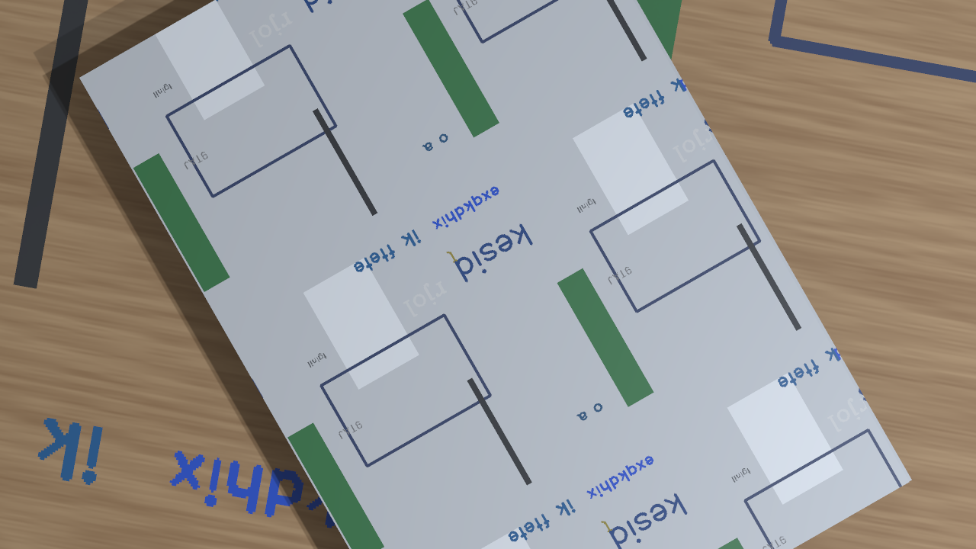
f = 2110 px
the point at <839, 165> distance from viewpoint: 63.3 cm
the point at <669, 184> camera distance: 60.8 cm
depth to the point at <686, 333>: 60.8 cm
the point at <265, 1> distance from viewpoint: 60.8 cm
the point at <322, 315> depth estimate: 60.8 cm
depth of the point at <123, 315>: 63.3 cm
